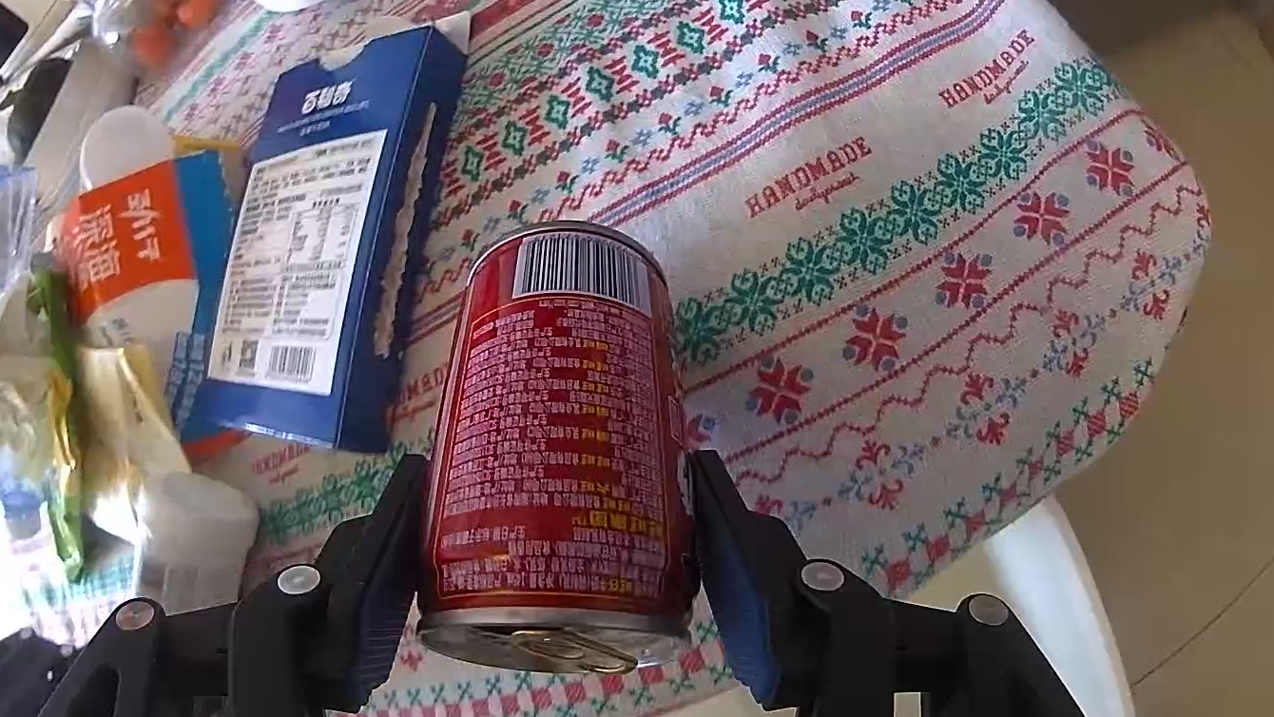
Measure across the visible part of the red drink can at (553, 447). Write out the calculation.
Actual size ~ 4.6 cm
Opposite edges: (433, 447), (685, 447)
Size in pixels = 685 - 433 = 252 px
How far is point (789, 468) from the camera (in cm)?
13.5
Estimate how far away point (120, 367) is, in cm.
18.9
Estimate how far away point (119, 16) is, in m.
0.315
